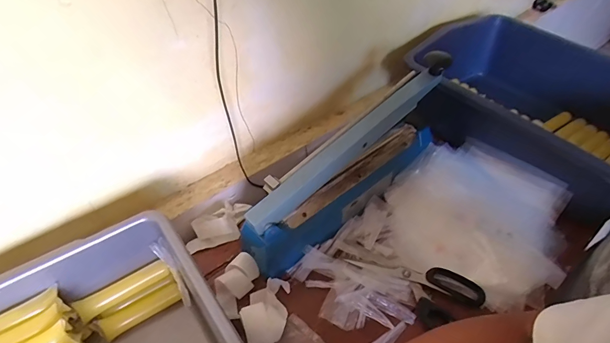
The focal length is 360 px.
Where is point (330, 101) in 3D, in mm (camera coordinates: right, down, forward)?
(56, -148, 782)

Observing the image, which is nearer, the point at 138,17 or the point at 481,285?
the point at 138,17

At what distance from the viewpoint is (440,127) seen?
0.74 meters

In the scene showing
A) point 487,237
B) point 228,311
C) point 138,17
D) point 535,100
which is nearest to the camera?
point 138,17

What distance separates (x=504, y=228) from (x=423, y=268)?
168 millimetres

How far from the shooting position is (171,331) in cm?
49.4

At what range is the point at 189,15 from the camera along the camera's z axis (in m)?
0.49

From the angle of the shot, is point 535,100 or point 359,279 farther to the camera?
point 535,100

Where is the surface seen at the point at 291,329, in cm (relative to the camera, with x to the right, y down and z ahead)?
(-1.8, 22.0, 48.9)

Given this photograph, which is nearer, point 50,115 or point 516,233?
point 50,115

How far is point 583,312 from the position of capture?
0.29m

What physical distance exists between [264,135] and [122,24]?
0.29 m

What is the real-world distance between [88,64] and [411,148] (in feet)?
1.65

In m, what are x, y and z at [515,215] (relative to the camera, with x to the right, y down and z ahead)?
(0.367, 0.077, 0.606)

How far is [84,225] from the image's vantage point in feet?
1.73

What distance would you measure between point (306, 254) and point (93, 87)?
36.7 cm

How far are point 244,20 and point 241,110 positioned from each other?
0.14 m

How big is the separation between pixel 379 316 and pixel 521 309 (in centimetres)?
21.3

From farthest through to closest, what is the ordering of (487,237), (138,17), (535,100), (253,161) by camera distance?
1. (535,100)
2. (253,161)
3. (487,237)
4. (138,17)

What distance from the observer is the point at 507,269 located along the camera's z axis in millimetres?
522

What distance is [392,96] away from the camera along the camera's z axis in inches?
22.76

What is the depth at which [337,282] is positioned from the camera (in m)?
0.52

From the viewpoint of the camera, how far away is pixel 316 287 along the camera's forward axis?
530 millimetres
